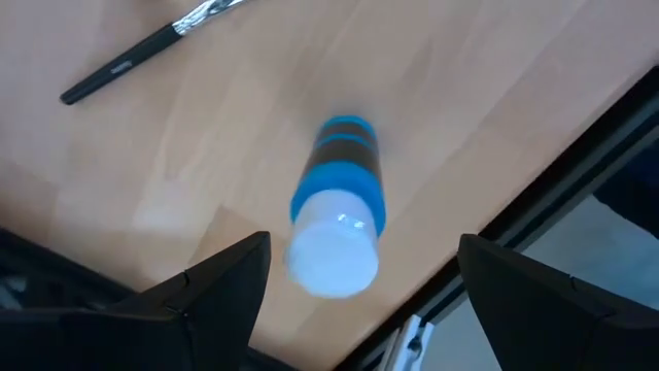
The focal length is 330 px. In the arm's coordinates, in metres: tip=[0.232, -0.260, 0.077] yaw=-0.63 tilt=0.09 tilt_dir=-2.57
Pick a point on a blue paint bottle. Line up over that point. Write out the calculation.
Blue paint bottle: pixel (338, 201)
Where the gripper would land: (363, 246)
Error right in the image ≈ -0.008 m
Error up in the image ≈ 0.018 m
Image right, in the arm's axes = (cos(yaw), sin(yaw)) = (cos(-0.63), sin(-0.63)) = (0.808, -0.589)
Image up, in the arm's axes = (-sin(yaw), cos(yaw)) = (0.589, 0.808)
Move = error right · image right + error up · image up = -0.008 · (0.808, -0.589) + 0.018 · (0.589, 0.808) = (0.004, 0.019) m
New position = tip + move = (0.232, -0.260) + (0.004, 0.019) = (0.236, -0.241) m
Length of the move = √(0.004² + 0.019²) = 0.019 m
Lined up before the move (within 0.02 m)? 0.019 < 0.02, so yes
